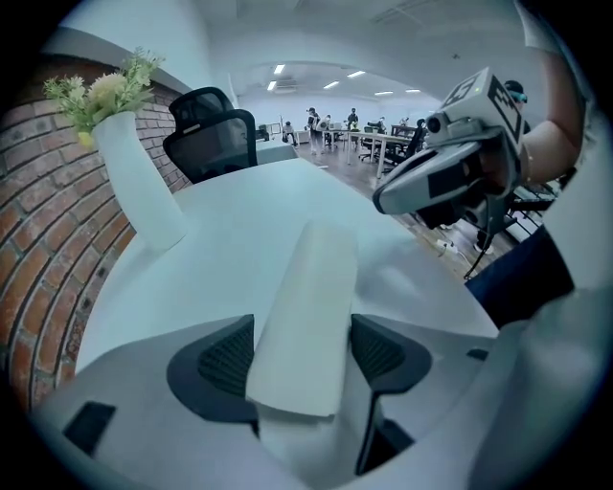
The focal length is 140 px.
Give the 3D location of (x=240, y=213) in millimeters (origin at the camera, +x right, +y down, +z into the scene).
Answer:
(-126, -59, 261)

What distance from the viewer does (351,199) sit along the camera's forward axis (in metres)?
0.269

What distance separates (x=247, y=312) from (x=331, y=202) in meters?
0.226

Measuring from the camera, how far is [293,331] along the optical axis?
2.97 inches

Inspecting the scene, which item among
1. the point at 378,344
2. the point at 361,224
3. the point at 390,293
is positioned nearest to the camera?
the point at 378,344

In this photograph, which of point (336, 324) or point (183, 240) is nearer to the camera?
point (336, 324)

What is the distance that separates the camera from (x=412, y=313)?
0.107 m

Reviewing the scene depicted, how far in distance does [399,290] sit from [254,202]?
0.973 feet

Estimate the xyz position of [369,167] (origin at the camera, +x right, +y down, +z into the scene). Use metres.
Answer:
(1.450, -1.777, 2.976)

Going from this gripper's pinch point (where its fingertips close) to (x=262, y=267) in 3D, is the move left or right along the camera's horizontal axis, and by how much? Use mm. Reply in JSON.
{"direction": "left", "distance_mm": 59}

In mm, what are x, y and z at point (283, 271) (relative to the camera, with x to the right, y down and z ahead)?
(-26, 30, 157)

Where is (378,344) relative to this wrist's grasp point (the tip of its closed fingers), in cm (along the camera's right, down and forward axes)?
(2.7, -0.5, -5.2)

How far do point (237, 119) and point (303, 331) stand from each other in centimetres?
77.9

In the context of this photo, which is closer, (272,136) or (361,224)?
(361,224)

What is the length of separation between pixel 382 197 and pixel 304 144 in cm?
617.5

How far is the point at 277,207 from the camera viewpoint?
267 mm

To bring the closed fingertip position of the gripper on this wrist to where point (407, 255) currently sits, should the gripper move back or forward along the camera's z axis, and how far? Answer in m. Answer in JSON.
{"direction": "forward", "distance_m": 0.046}

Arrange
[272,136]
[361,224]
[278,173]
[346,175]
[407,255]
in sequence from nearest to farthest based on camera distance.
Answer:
[407,255] → [361,224] → [278,173] → [346,175] → [272,136]

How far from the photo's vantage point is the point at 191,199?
37.4 cm

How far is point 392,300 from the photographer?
0.390 feet

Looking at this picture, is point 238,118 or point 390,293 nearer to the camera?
point 390,293

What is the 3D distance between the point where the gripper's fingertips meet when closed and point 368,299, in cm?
5.1

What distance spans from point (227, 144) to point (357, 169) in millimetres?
2996

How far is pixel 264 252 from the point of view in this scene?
7.15 inches

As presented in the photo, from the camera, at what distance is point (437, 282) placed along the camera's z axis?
123 mm

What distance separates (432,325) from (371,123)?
461.8 cm

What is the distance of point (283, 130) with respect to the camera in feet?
13.438
